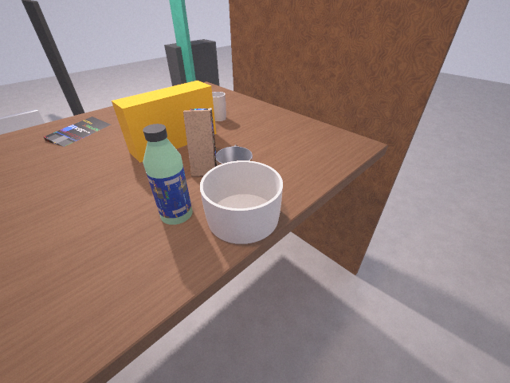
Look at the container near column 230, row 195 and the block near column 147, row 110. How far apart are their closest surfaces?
22.7 centimeters

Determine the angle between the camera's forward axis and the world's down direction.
51 degrees

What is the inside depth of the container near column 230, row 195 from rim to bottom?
7.0 centimeters

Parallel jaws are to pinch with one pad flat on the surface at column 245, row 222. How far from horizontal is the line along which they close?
1 degree

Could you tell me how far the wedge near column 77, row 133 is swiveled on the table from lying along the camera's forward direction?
26 degrees

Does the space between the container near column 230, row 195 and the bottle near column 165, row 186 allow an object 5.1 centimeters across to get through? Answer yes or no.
no

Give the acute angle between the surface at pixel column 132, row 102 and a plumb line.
88 degrees

